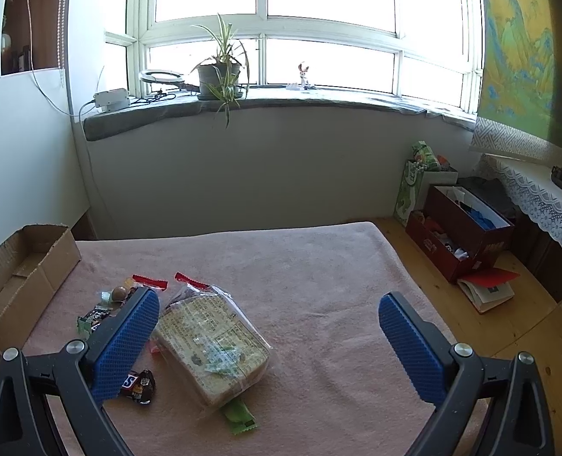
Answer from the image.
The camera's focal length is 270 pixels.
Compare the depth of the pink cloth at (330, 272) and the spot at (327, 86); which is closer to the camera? The pink cloth at (330, 272), by the look of it.
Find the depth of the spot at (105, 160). Somewhere near 71.6 cm.
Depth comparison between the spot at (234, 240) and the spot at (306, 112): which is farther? The spot at (306, 112), it's more distant.
